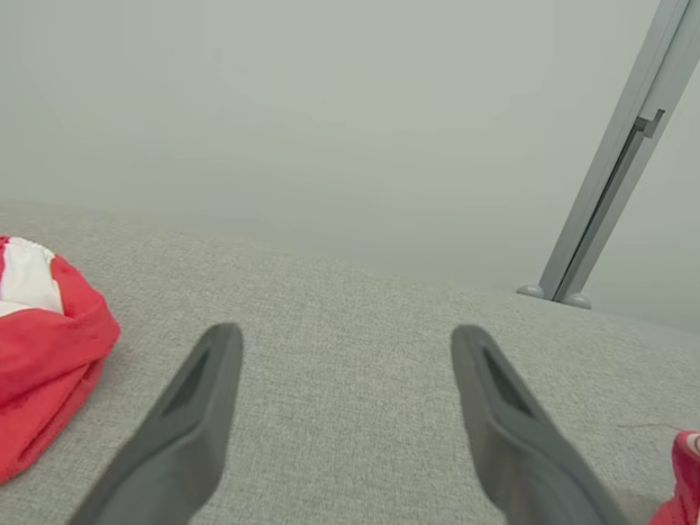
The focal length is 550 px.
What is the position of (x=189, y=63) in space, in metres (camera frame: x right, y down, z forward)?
(-0.200, -0.249, 0.711)

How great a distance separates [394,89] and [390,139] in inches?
2.44

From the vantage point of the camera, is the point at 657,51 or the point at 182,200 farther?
the point at 182,200

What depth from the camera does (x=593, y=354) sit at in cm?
39.8

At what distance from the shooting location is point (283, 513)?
0.768 feet

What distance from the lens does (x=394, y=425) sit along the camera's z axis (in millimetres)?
291

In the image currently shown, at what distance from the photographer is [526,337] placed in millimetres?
402

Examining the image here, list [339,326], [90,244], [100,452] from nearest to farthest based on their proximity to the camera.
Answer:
[100,452], [339,326], [90,244]

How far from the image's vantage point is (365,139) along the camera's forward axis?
723mm

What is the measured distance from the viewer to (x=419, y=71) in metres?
0.679

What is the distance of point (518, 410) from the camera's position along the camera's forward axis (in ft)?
0.269

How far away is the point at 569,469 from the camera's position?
0.070 meters

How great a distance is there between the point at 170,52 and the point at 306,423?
584 millimetres

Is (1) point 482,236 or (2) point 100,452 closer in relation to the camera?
(2) point 100,452

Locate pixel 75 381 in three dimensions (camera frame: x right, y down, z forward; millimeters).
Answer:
(-128, 56, 257)

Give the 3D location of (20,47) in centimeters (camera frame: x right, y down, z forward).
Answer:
(-42.3, -27.7, 72.9)

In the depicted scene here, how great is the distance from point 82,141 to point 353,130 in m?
0.376

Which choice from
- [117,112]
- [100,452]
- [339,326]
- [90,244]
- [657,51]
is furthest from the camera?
[117,112]

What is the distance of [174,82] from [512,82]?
423mm

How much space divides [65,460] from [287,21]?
22.63 inches

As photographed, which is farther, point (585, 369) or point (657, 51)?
point (657, 51)

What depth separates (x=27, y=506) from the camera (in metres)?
0.218

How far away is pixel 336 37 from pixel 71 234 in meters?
0.398
